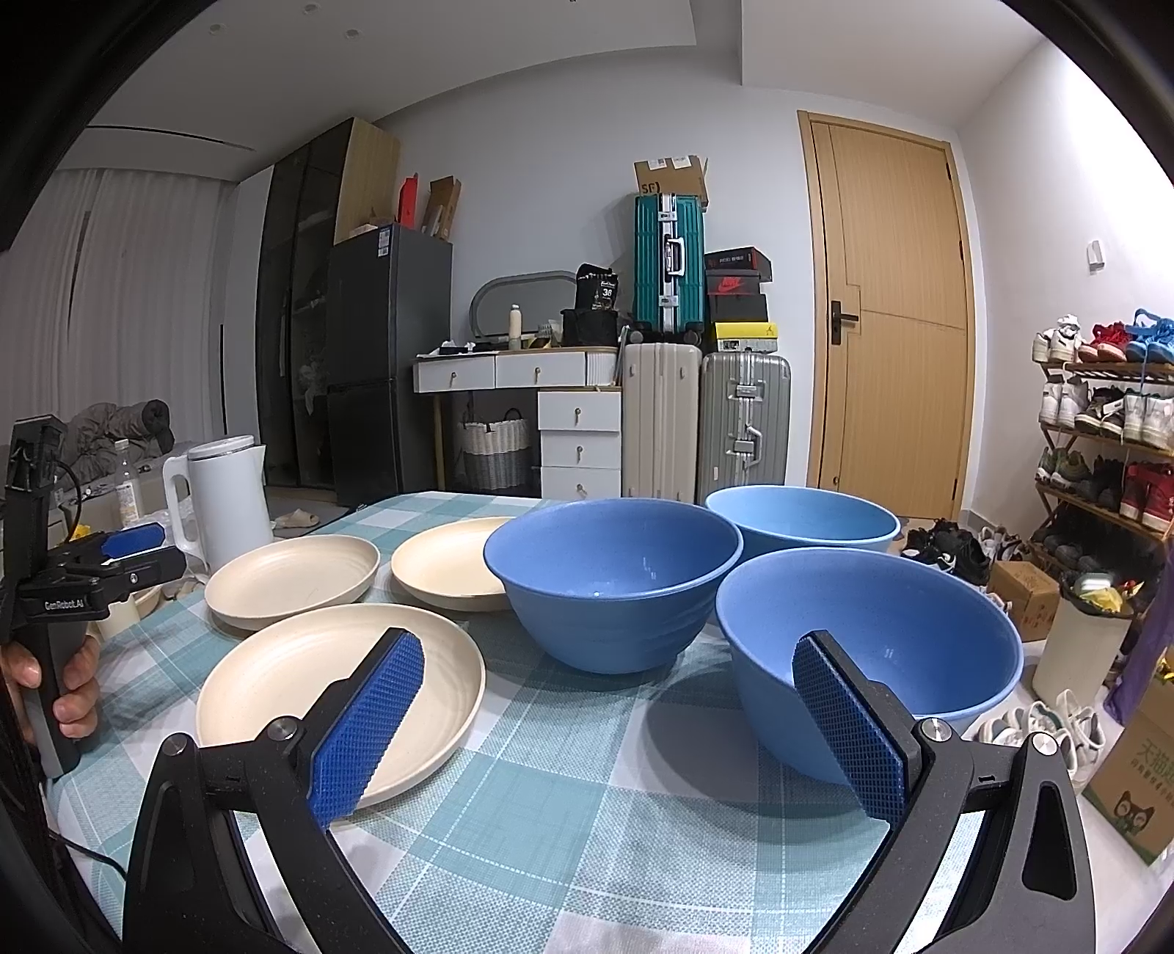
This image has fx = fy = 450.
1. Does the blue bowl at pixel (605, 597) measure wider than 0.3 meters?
No
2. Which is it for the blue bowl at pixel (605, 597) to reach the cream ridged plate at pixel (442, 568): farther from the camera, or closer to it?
Farther
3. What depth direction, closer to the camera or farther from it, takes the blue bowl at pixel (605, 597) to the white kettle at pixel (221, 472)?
Farther
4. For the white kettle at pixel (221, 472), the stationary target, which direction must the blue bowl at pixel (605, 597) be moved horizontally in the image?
Left
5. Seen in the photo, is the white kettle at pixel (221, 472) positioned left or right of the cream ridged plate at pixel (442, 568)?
Left
